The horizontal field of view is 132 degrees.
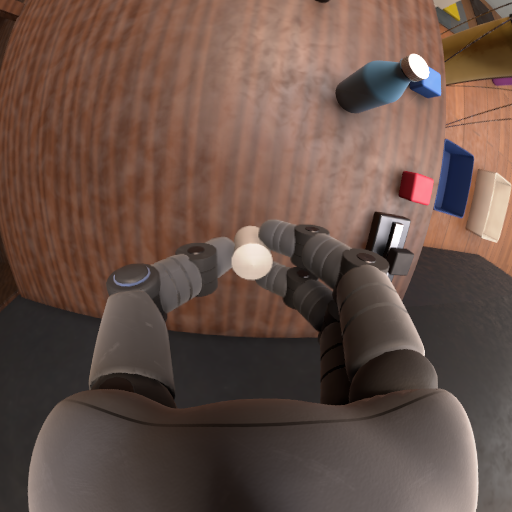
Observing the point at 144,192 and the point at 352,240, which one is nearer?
the point at 144,192

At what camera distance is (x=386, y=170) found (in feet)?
1.236

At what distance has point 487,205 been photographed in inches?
43.39

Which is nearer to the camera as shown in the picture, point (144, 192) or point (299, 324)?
point (144, 192)

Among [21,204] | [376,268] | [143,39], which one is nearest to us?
[376,268]

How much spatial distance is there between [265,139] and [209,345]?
18.35 inches

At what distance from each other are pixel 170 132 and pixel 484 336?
1.189m

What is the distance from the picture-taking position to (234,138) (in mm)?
351

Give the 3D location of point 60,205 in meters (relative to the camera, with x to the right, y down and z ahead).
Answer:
(-0.468, -0.121, 0.375)

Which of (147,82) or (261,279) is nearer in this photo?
(261,279)

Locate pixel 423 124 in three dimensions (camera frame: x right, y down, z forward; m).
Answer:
(0.369, -0.290, 0.328)

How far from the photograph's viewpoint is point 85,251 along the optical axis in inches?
16.82

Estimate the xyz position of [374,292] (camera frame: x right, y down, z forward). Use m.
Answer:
(0.040, 0.012, 0.067)

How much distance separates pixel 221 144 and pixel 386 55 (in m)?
0.408

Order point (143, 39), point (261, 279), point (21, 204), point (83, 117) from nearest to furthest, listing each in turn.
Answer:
1. point (261, 279)
2. point (143, 39)
3. point (83, 117)
4. point (21, 204)

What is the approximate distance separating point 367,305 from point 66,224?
0.603 m

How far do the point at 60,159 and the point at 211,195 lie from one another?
38.4 centimetres

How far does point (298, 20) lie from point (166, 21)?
0.257 metres

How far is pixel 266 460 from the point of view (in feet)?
0.063

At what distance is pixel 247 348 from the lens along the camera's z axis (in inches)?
19.88

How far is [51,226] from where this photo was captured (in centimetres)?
39.3

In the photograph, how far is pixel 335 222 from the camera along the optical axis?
42.3 cm

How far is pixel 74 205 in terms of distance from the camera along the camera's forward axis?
37.9 centimetres
